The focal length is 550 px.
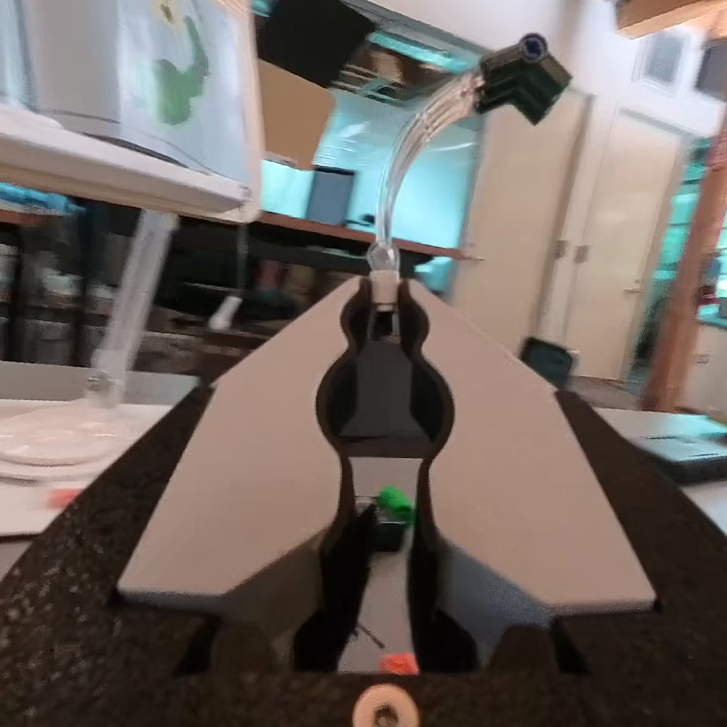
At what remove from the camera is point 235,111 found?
394 millimetres

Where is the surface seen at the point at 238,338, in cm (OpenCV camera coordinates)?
(-10.6, -2.4, 47.4)

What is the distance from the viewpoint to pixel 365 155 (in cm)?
394.6

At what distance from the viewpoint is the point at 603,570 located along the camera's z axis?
0.221 ft

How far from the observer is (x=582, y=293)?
4.911 meters

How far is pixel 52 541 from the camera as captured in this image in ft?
0.236

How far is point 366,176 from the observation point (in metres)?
3.966

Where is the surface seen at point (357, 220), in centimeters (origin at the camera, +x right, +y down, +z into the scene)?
(-2.3, -65.5, 244.3)

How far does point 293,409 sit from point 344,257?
5.408ft

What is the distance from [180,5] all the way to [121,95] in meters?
0.100

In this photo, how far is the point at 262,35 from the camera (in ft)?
4.340

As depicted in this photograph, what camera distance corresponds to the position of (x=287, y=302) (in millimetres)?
2250

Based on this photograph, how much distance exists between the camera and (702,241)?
3485 millimetres

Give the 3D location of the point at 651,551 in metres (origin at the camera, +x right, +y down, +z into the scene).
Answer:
(0.036, 0.023, 0.069)
